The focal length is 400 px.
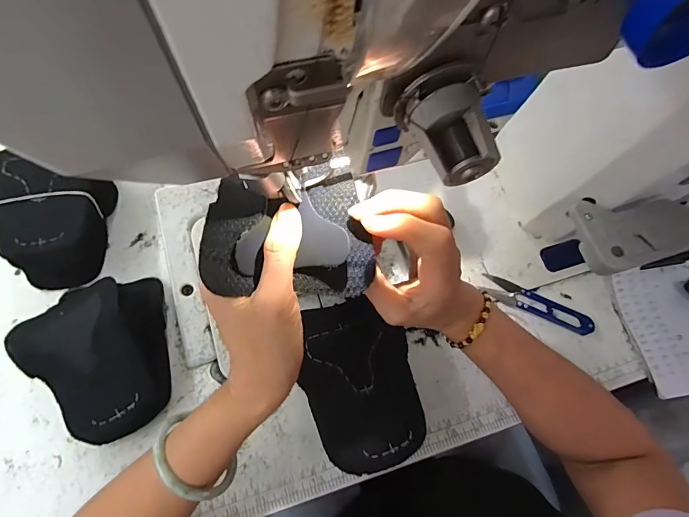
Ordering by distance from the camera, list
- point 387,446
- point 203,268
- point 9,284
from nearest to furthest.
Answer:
point 203,268 → point 387,446 → point 9,284

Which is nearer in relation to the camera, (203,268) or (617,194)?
(203,268)

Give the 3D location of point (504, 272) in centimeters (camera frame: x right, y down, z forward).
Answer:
(17.2, 1.5, 43.0)

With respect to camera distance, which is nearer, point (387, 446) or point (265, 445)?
point (387, 446)

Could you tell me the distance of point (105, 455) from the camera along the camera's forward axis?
0.357 metres

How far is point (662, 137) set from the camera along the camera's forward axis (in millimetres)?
294

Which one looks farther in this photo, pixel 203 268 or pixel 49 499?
pixel 49 499

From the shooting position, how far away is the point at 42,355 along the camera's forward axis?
349 mm

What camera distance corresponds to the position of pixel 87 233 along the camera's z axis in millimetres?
403

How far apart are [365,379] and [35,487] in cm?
30.1

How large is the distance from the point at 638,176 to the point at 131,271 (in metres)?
0.491

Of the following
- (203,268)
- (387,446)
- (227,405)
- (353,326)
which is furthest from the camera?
(353,326)

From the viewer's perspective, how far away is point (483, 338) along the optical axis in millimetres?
315

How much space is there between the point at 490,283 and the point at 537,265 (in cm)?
5.7

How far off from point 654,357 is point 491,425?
17.4cm

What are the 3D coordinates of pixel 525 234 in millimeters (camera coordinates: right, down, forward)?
(200, -26, 443)

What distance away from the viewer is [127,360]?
0.353 meters

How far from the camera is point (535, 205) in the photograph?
427 mm

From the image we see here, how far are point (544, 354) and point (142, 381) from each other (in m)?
0.346

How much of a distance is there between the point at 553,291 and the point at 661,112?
0.667 ft

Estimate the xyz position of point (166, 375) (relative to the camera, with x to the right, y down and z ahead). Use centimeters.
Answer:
(-17.0, 11.1, 38.2)

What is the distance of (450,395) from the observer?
386 millimetres

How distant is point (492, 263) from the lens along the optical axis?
1.420 feet
